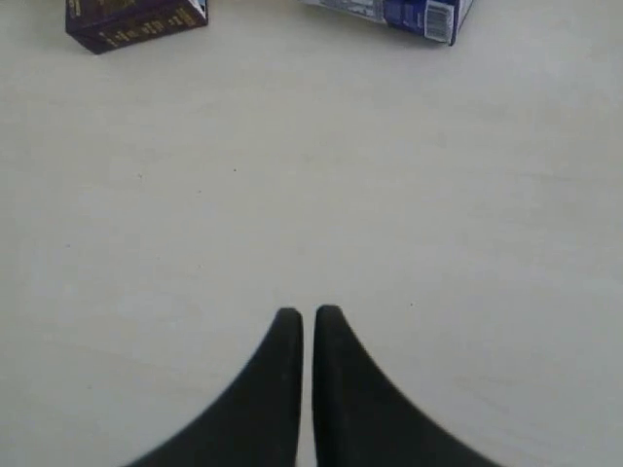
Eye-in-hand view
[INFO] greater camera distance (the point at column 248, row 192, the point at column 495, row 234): The point at column 248, row 192.
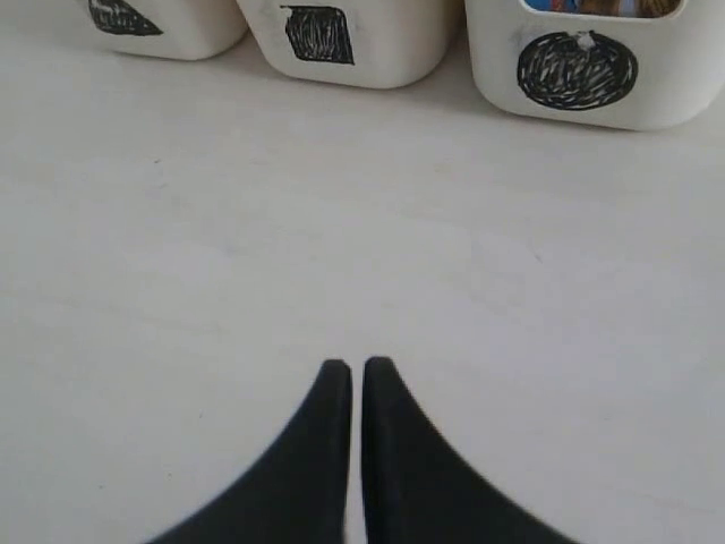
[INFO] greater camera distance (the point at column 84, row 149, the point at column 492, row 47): The point at column 84, row 149.
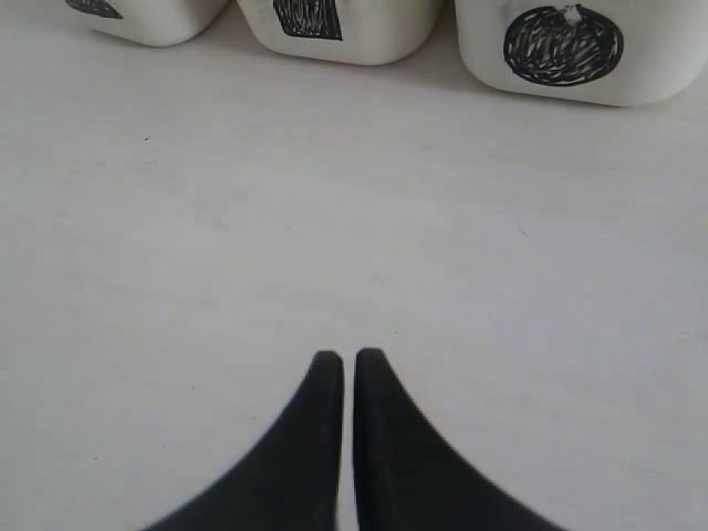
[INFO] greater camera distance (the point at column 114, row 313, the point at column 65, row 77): The point at column 65, row 77.
